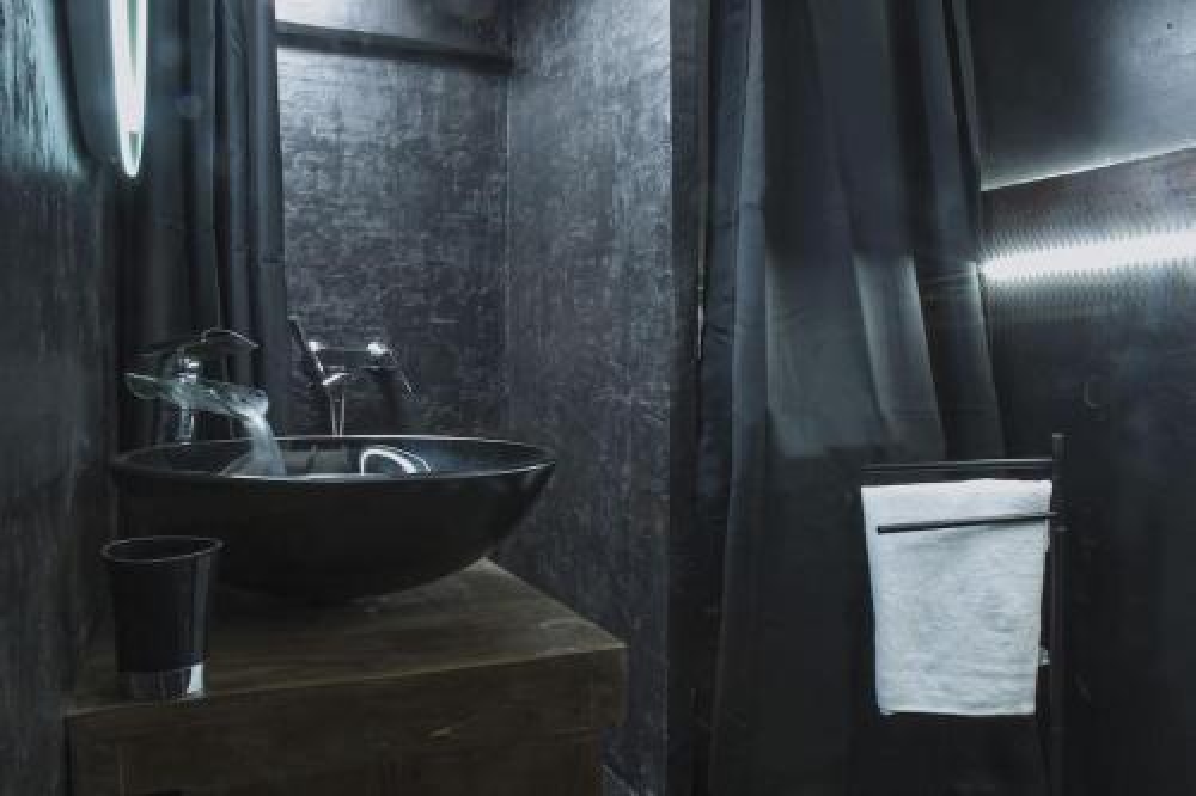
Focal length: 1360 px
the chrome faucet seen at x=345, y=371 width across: 0.20 metres
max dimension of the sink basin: 0.37 metres
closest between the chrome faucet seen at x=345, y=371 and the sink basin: the sink basin
